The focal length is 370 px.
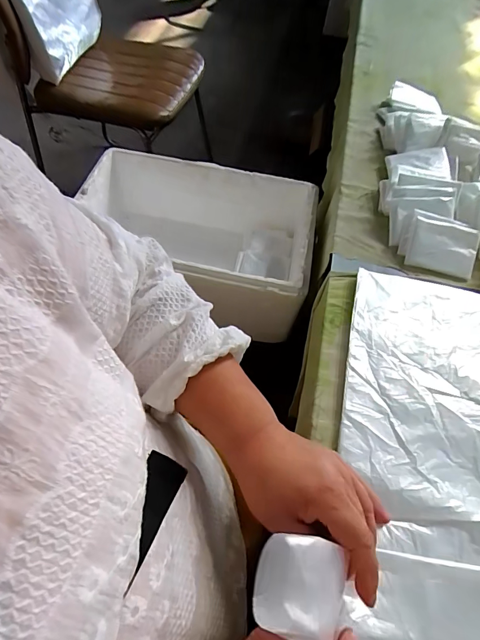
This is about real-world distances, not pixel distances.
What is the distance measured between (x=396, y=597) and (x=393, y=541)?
4.0 cm

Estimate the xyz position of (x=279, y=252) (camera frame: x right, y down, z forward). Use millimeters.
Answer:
(71, -125, 699)

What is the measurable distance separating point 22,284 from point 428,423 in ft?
1.270

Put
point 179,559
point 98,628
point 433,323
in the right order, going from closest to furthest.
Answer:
1. point 98,628
2. point 179,559
3. point 433,323

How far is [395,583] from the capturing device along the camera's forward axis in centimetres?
31.3

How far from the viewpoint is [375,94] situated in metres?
0.757

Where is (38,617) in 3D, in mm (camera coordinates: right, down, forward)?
(-88, 130, 153)

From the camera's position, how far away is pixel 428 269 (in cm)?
50.7

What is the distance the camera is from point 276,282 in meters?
0.553

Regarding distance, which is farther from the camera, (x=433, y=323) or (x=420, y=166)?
(x=420, y=166)

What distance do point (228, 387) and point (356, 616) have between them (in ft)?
0.672

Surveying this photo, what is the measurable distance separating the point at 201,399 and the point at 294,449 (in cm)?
9.0

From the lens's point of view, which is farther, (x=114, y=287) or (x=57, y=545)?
(x=114, y=287)

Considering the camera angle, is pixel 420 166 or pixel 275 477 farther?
pixel 420 166

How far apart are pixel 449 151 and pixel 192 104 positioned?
91.3cm

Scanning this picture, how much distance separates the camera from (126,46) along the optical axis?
109.0 cm

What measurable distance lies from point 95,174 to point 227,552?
60.9 centimetres

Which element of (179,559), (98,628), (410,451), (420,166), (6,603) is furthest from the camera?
(420,166)

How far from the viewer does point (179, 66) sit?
108.3cm

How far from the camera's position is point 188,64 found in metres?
1.134

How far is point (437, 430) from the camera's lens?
0.385 meters

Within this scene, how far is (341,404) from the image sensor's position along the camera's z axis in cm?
39.9

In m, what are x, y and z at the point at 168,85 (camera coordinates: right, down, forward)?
(-0.203, -0.654, 1.024)
